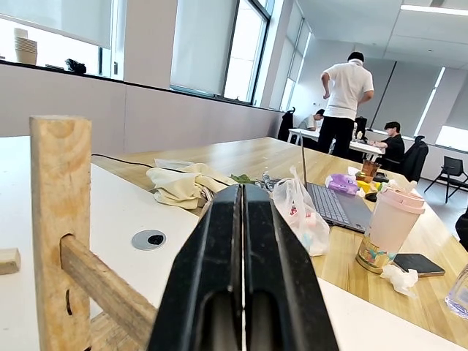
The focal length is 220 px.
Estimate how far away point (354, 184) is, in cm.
96.2
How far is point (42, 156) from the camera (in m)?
0.157
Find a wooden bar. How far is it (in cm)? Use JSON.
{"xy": [95, 281], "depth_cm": 14.8}
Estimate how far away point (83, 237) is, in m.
0.188
